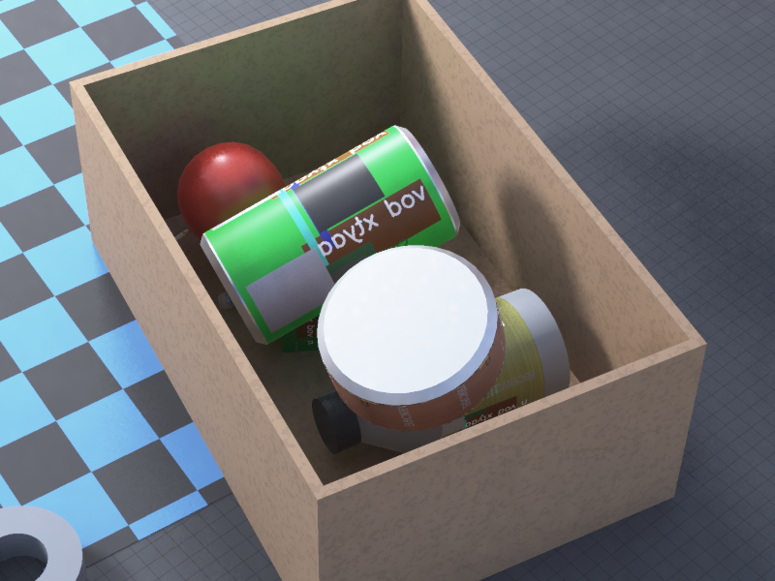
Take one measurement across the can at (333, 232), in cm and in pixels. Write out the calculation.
Real span ≈ 12.1 cm
Endpoints: (227, 293), (437, 173)
Span in the image = √((437 − 227)² + (293 − 173)²) = 242 px
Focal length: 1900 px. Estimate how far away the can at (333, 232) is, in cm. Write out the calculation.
Distance from the camera = focal length × real span ÷ span in the image = 1900 × 12.1 ÷ 242 = 95.0 cm
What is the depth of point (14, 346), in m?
1.030
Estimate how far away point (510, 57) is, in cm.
119.7
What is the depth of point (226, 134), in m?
1.067
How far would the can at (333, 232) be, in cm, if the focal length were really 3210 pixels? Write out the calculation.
Distance from the camera = focal length × real span ÷ span in the image = 3210 × 12.1 ÷ 242 = 160.5 cm
